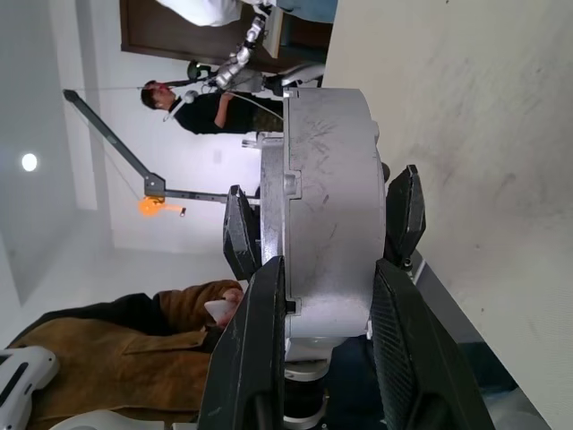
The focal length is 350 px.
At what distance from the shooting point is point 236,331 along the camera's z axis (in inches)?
2.81

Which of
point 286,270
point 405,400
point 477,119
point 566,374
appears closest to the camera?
point 405,400

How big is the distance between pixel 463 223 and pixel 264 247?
0.16 meters

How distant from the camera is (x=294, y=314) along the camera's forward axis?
97 mm

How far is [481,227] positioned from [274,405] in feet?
0.62

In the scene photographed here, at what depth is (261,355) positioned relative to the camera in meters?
0.07

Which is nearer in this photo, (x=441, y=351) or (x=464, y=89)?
(x=441, y=351)

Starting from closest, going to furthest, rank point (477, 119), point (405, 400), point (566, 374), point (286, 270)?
point (405, 400)
point (286, 270)
point (566, 374)
point (477, 119)

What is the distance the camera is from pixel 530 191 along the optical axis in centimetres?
17.3

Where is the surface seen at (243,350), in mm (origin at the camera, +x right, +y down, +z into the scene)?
(-7, 26, 67)

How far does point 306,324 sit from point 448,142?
19.7cm

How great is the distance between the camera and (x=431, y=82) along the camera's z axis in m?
0.27

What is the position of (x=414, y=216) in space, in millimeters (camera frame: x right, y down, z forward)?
(46, 1, 120)

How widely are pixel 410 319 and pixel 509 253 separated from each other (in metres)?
0.15

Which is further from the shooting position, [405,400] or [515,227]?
[515,227]

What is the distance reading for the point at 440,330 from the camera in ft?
0.23

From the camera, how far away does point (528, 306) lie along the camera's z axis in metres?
0.17

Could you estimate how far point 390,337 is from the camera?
7.6 centimetres

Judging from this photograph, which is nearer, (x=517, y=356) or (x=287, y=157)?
(x=287, y=157)

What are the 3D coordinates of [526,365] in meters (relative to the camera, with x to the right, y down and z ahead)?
(0.122, 0.075, 0.172)

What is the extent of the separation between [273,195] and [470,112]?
0.571 feet

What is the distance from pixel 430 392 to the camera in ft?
0.20
